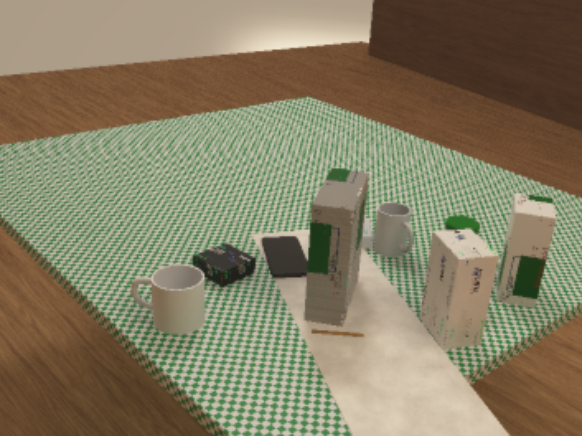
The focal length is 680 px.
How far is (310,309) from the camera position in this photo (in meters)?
1.076

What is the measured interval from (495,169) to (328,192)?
0.886 metres

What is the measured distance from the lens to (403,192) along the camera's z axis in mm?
1600

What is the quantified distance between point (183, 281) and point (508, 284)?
0.548 m

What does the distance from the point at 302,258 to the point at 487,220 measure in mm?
471

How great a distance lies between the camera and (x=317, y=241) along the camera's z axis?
1.025m

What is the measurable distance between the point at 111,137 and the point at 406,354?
1126mm

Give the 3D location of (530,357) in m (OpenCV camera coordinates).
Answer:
(0.792, 0.462, 2.179)

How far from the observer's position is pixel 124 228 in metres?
1.359

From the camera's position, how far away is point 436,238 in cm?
103.0

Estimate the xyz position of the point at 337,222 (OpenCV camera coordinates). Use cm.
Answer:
(6.9, 0.7, 100.3)

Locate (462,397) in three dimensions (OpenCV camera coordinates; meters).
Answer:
(0.240, 0.251, 0.928)

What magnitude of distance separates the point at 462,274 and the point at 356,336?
7.66 inches

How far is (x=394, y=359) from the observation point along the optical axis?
100.3 centimetres

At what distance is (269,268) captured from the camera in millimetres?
1231

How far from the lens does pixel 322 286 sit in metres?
1.054

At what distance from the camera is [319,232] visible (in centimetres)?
101.7
